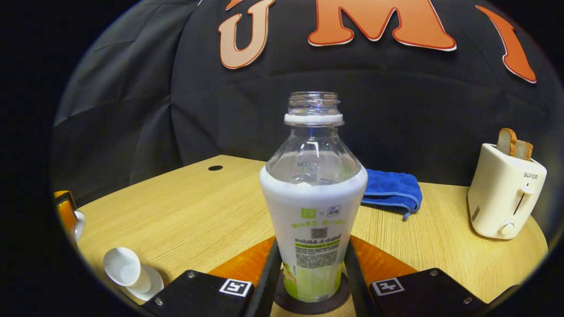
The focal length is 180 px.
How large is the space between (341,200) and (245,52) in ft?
2.008

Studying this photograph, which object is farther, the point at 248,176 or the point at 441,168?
the point at 248,176

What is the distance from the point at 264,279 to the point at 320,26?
51.8cm

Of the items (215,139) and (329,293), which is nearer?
(329,293)

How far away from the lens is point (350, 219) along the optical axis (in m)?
0.082

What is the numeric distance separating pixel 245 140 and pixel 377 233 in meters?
0.526

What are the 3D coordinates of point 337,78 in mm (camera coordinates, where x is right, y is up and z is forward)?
(121, 212, 364)

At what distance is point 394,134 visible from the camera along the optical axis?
1.112 feet

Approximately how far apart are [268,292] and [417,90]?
425 millimetres

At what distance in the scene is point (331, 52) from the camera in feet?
1.120

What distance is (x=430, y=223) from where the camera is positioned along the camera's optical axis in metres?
0.211

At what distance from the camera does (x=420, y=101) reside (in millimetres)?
273

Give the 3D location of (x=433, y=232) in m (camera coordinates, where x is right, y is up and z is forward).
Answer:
(0.239, -0.140, 0.189)

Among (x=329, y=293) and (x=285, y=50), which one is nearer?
(x=329, y=293)

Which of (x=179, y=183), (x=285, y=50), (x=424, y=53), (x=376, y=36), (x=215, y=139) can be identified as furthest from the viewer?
(x=215, y=139)

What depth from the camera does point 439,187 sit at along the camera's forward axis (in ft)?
0.995

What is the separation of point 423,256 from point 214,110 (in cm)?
77.8

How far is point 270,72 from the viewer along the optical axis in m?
0.464

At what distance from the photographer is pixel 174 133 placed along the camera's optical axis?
814mm

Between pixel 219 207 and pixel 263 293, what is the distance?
311 mm

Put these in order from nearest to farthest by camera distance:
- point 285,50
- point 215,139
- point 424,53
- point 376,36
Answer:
1. point 424,53
2. point 376,36
3. point 285,50
4. point 215,139

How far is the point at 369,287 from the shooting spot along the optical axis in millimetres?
59

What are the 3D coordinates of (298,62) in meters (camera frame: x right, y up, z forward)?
(0.033, 0.281, 0.401)
